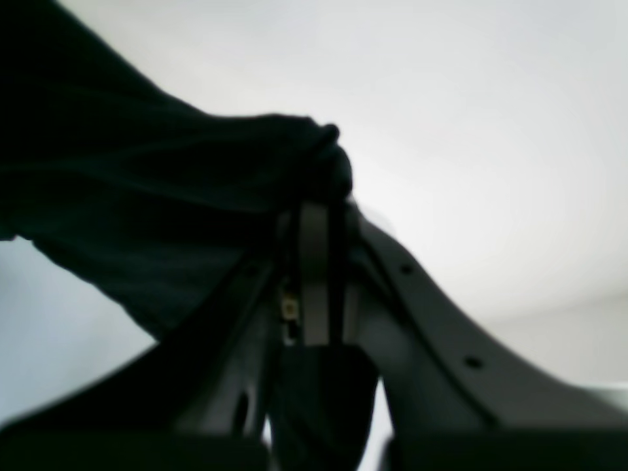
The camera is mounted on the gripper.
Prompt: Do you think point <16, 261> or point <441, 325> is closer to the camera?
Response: point <441, 325>

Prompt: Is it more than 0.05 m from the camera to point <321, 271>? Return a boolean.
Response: True

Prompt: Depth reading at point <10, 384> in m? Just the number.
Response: 0.331

